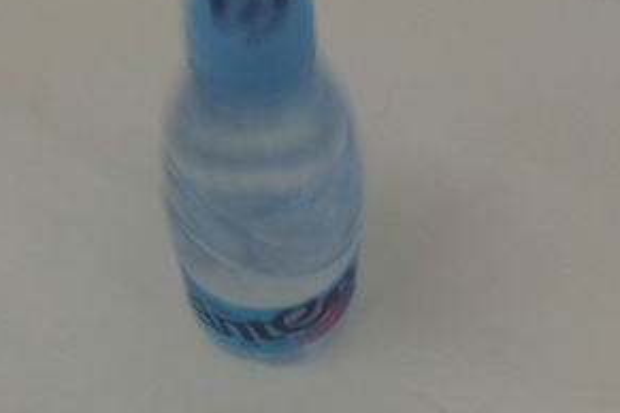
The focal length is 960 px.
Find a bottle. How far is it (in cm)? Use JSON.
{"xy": [260, 143], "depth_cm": 25.8}
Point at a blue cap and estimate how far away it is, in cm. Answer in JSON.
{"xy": [252, 15], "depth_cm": 22.9}
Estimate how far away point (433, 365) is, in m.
0.384
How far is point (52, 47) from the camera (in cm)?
44.8
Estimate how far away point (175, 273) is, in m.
0.397
